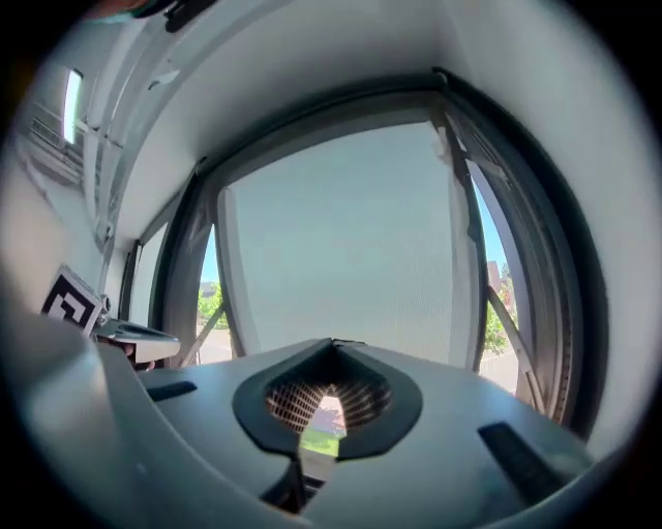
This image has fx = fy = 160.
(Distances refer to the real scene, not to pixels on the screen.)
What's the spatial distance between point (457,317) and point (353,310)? 27.4 centimeters.
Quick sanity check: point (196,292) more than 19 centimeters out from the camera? Yep.
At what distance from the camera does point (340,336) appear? 41.7 centimeters.
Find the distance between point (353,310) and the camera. 40.4 centimeters.
